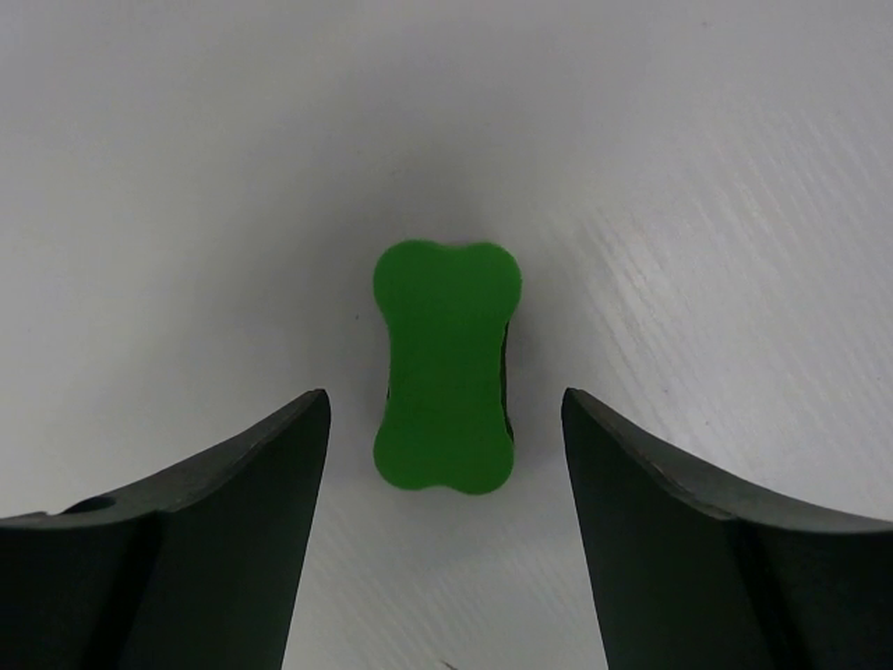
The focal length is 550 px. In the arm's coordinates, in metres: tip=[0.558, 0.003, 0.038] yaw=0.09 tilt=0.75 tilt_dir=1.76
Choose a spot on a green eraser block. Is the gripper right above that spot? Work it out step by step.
Green eraser block: pixel (448, 299)
Going straight down, the gripper lands at: (445, 401)
Offset right in the picture: about 0.002 m
Offset up in the picture: about 0.029 m
Picture right, in the arm's axes = (cos(yaw), sin(yaw)) = (cos(0.09), sin(0.09)) = (0.996, 0.090)
Picture up, in the arm's axes = (-sin(yaw), cos(yaw)) = (-0.090, 0.996)
Move = offset right * picture right + offset up * picture up = 0.002 * (0.996, 0.090) + 0.029 * (-0.090, 0.996) = (-0.001, 0.029) m
Target = tip + move = (0.558, 0.003) + (-0.001, 0.029) = (0.557, 0.032) m
Distance to move = sqrt((-0.001)^2 + 0.029^2) = 0.029 m
Lined up (within 0.02 m)? 0.029 >= 0.02, so no
